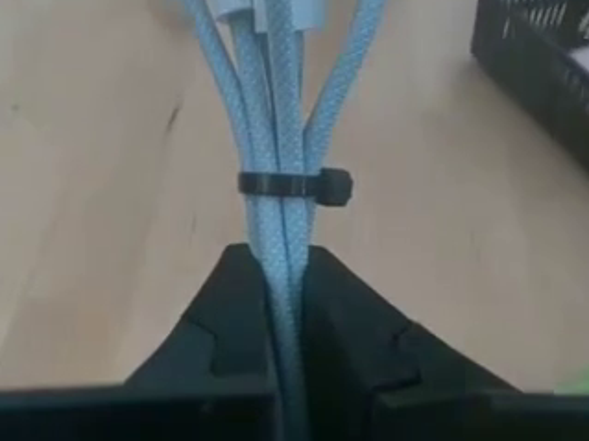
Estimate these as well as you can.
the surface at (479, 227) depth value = 0.321 metres.
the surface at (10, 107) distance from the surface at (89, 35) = 0.078 metres.
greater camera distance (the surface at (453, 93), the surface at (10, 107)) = The surface at (453, 93).
